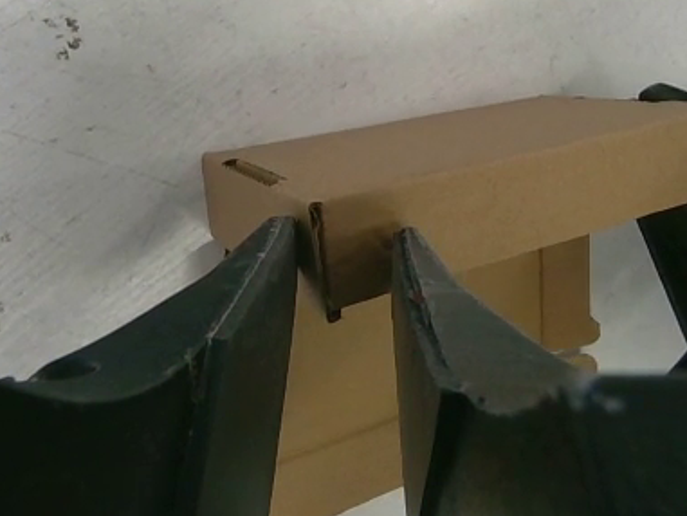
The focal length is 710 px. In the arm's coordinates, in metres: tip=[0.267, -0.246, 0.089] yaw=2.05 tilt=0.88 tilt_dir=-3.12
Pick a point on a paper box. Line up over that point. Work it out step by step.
Paper box: at (478, 177)
Going straight down, the gripper lands at: (342, 239)
Offset right in the picture ≈ 0.031 m
Offset up in the picture ≈ 0.012 m
Picture right, in the arm's axes = (cos(yaw), sin(yaw)) = (cos(2.05), sin(2.05)) = (-0.461, 0.887)
Picture up, in the arm's axes = (-sin(yaw), cos(yaw)) = (-0.887, -0.461)
Move = offset right · picture right + offset up · picture up = 0.031 · (-0.461, 0.887) + 0.012 · (-0.887, -0.461) = (-0.025, 0.022) m
New position = tip + move = (0.267, -0.246) + (-0.025, 0.022) = (0.242, -0.224) m
Distance to move = √((-0.025)² + 0.022²) = 0.033 m
Lined up before moving (within 0.02 m)? 0.033 ≥ 0.02, so no
